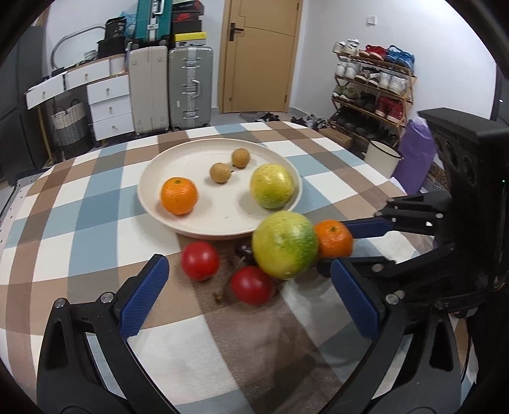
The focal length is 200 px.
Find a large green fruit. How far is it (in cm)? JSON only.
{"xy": [285, 240], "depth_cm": 14.5}
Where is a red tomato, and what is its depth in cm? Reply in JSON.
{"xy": [200, 258], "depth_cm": 16.9}
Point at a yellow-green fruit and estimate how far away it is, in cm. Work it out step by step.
Position in the image: (271, 186)
Edges: (255, 170), (287, 202)
Size in the image = √((287 - 255)² + (202 - 170)²) = 45 px
True size ≈ 5.7 cm
Distance from the camera = focal length × true size / size in the image = 200 × 5.7 / 45 = 25.3 cm
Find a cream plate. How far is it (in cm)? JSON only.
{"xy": [225, 211], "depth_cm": 25.7}
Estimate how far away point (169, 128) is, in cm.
166.5
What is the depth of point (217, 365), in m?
0.118
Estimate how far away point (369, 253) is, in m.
0.221
